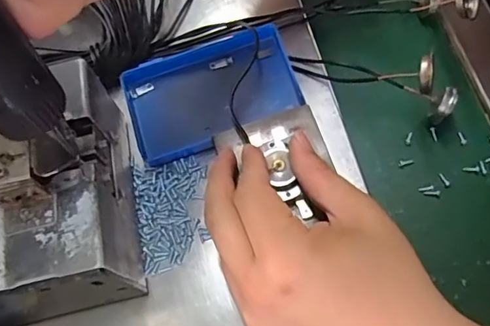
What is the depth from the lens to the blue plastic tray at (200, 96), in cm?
33.6
